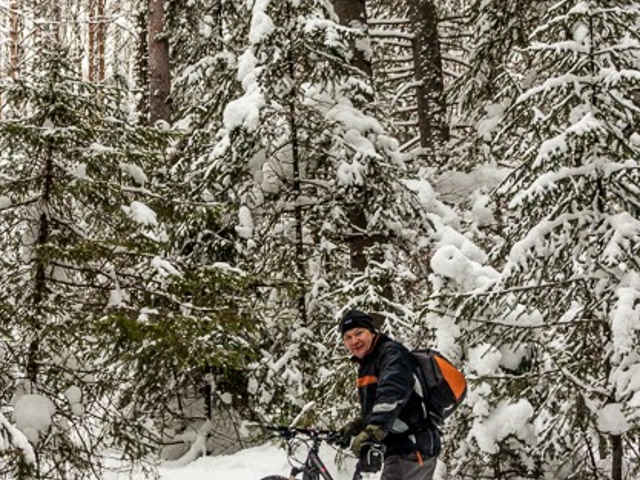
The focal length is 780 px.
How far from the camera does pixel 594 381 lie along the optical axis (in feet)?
25.5

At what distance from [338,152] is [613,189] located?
347cm

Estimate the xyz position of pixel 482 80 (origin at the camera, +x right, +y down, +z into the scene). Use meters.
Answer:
(2.27, -2.29, 12.02)

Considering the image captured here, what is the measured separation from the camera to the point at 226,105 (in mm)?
10578

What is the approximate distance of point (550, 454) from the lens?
8.28m

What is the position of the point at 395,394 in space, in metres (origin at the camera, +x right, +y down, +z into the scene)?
(0.56, 1.21, 6.28)

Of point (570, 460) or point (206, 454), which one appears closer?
point (570, 460)

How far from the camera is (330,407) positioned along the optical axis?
8.96m

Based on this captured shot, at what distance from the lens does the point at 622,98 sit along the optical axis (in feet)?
25.5

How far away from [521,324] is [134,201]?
13.9ft

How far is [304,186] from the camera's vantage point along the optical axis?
10708 mm

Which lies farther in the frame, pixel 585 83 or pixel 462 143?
pixel 462 143

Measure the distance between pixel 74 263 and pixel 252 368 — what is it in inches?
212

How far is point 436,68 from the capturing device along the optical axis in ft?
41.8

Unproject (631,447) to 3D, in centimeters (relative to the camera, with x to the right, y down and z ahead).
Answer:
(284, 194, 788)

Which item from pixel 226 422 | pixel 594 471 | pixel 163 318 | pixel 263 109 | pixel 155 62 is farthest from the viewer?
pixel 155 62

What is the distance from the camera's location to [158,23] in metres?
14.3

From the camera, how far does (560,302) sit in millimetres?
8342

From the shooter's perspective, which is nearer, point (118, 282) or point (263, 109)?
point (118, 282)

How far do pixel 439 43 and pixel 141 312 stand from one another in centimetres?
919

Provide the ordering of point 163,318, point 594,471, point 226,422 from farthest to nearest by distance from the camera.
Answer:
point 226,422
point 594,471
point 163,318

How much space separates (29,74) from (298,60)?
483 centimetres

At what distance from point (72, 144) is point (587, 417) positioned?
519cm
